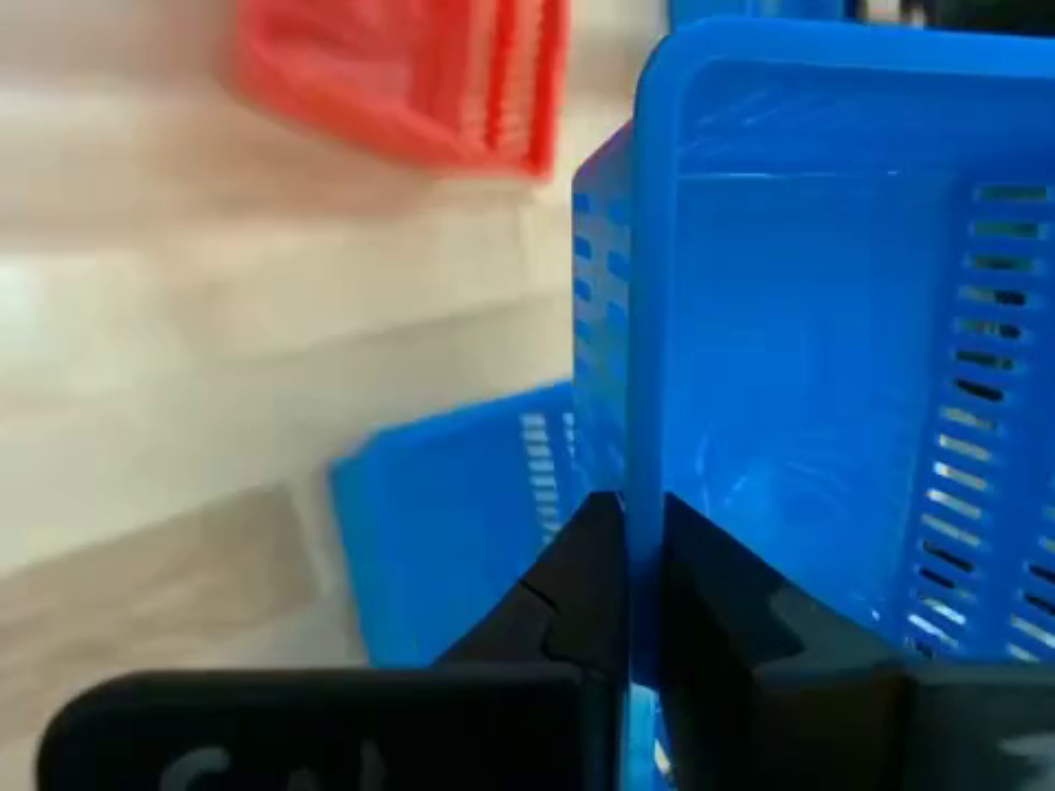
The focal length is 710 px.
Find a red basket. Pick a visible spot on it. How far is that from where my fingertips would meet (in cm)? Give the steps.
Where the fingertips would meet: pixel (626, 528), depth: about 11.0 cm
Red basket: pixel (425, 78), depth: about 28.9 cm
Ahead = object depth - fingertip depth = 28.9 - 11.0 = 17.9 cm
Right of the fingertips: about -6.5 cm
Down from the fingertips: about -15.2 cm
Distance = sqrt(ahead^2 + right^2 + down^2) = sqrt(17.9^2 + (-6.5)^2 + (-15.2)^2) = 24.4 cm
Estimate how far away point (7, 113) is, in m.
0.202
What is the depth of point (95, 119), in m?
0.217
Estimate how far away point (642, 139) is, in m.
0.074
